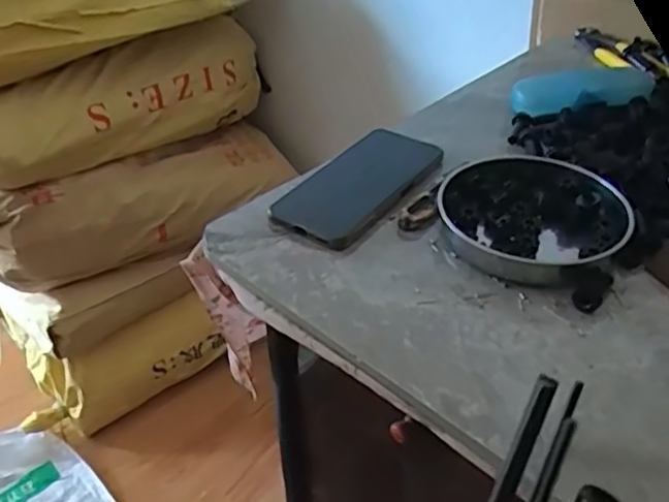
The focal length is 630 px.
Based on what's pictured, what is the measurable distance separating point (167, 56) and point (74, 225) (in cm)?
36.7

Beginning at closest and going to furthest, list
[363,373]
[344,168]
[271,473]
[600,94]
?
[363,373], [344,168], [600,94], [271,473]

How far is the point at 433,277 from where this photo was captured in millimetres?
475

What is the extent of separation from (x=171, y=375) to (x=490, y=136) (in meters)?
0.967

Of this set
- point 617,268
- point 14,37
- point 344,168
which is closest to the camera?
point 617,268

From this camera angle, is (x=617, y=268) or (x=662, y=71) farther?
(x=662, y=71)

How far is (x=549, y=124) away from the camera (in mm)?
631

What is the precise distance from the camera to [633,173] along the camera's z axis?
0.554 metres

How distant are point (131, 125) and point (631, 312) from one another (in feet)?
3.215

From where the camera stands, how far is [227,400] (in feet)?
4.570

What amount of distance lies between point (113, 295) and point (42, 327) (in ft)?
0.453

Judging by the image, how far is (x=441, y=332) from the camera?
0.426 m

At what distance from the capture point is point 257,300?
471 mm

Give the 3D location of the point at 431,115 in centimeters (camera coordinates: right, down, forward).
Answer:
(10.5, -14.8, 69.3)

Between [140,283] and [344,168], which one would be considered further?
[140,283]

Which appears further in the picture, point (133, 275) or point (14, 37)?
point (133, 275)

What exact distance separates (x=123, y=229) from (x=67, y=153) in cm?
17.4

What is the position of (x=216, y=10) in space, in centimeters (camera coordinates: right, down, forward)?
(-22.5, -45.7, 121.0)

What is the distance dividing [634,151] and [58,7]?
93.9cm

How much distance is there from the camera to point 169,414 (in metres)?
1.342

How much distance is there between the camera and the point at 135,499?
1.210m

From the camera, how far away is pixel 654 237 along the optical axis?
476 millimetres

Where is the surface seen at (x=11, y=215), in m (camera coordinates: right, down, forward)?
(-0.550, -0.061, 1.082)
